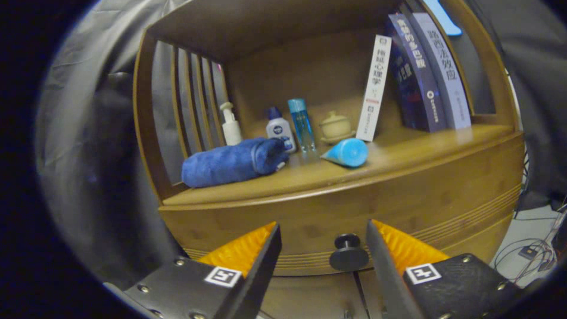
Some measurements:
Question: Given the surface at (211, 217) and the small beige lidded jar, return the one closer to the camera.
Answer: the surface at (211, 217)

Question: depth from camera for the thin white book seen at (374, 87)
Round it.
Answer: around 32 centimeters

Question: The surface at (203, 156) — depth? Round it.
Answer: around 31 centimeters

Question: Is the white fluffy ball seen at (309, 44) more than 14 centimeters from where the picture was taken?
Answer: No white fluffy ball in view, so I can't say.

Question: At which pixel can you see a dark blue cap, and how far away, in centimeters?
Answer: (274, 113), 49 centimeters

